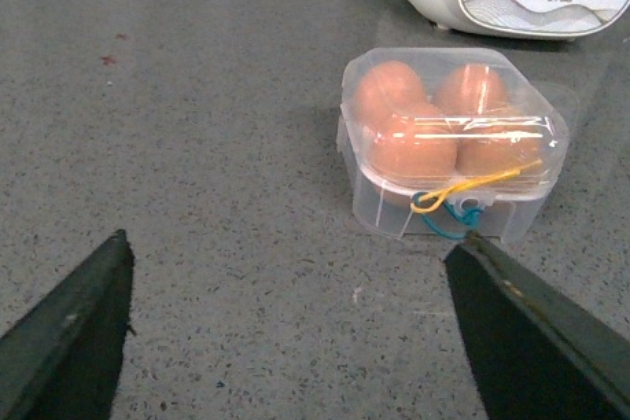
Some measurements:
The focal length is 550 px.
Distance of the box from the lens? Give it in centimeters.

26.0 cm.

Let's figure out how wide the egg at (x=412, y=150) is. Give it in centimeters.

3.7 cm.

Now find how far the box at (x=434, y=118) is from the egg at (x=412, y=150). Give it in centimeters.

1.9 cm.

